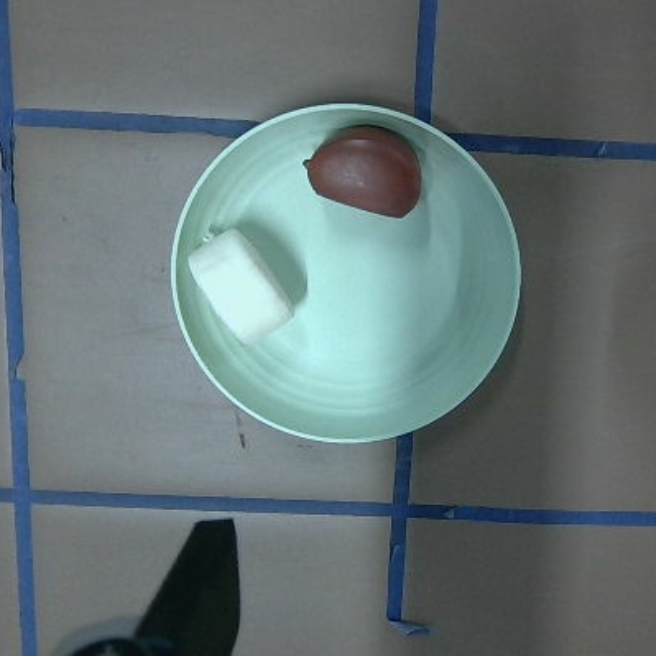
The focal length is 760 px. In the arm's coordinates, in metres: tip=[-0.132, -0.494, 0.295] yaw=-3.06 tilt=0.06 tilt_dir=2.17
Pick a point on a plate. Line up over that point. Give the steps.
Plate: pixel (406, 301)
Going straight down, the gripper lands at: (414, 276)
Gap right in the image: about -0.005 m
Gap up in the image: about -0.016 m
Image right, in the arm's axes = (cos(yaw), sin(yaw)) = (cos(-3.06), sin(-3.06)) = (-0.997, -0.082)
Image up, in the arm's axes = (-sin(yaw), cos(yaw)) = (0.082, -0.997)
Move = gap right * image right + gap up * image up = -0.005 * (-0.997, -0.082) + (-0.016) * (0.082, -0.997) = (0.004, 0.016) m
Goal = tip + move = (-0.132, -0.494) + (0.004, 0.016) = (-0.128, -0.478) m
Distance to move = sqrt(0.004^2 + 0.016^2) = 0.016 m
Lined up already (within 0.02 m)? 0.016 < 0.02, so yes
